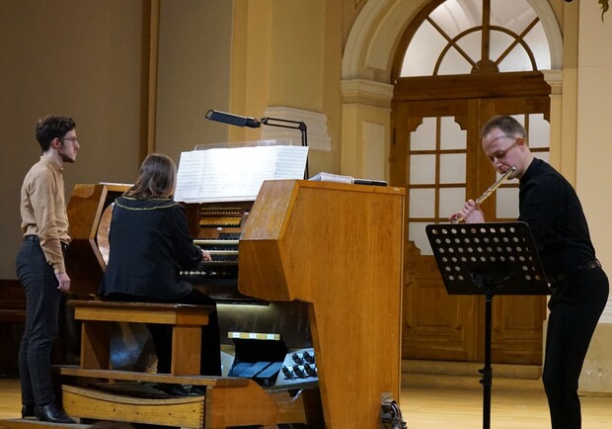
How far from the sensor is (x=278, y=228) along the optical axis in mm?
6159

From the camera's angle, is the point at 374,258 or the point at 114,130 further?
the point at 114,130

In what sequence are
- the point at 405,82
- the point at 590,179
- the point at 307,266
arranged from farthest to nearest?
the point at 405,82
the point at 590,179
the point at 307,266

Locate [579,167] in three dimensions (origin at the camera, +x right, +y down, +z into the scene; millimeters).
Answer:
(1987, -340, 11786)

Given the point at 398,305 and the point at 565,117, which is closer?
the point at 398,305

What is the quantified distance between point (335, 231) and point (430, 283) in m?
7.02

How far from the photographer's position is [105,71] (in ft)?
41.3

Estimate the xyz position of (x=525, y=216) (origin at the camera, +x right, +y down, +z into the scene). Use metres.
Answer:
(0.80, 0.01, 5.89)

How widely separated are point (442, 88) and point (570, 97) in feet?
5.63

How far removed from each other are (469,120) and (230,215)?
644 centimetres

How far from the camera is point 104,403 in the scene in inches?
260

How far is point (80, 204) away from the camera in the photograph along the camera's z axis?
25.0 feet

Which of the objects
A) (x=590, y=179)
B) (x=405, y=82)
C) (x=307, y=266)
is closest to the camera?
(x=307, y=266)

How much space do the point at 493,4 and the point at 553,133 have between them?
5.03 feet

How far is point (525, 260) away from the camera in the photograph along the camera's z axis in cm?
577

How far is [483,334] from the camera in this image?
13283 mm

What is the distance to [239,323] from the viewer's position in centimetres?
771

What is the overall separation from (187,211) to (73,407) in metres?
1.23

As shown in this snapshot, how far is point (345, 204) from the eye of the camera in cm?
665

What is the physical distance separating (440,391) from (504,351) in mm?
1339

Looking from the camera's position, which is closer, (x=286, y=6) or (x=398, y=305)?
(x=398, y=305)

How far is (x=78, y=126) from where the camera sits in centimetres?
1232

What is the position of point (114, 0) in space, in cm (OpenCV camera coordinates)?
(-150, -167, 1268)
